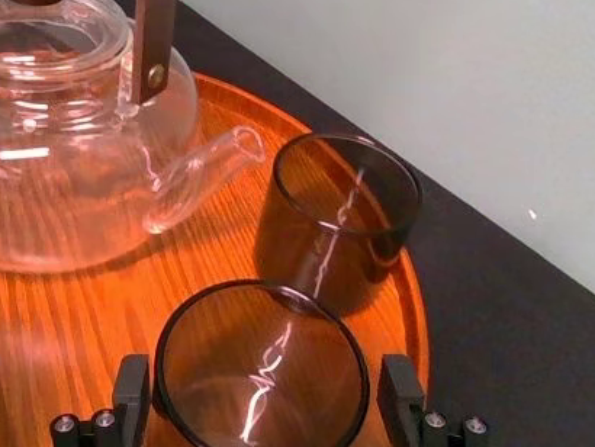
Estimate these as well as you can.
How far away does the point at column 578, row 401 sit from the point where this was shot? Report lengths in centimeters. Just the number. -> 27.5
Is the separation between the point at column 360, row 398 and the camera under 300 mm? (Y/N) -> Y
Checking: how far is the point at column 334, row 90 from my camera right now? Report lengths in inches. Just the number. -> 16.3
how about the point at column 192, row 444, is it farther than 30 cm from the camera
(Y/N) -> N
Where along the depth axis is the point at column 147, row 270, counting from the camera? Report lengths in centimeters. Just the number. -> 26.6
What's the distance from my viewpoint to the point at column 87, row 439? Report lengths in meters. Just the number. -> 0.147
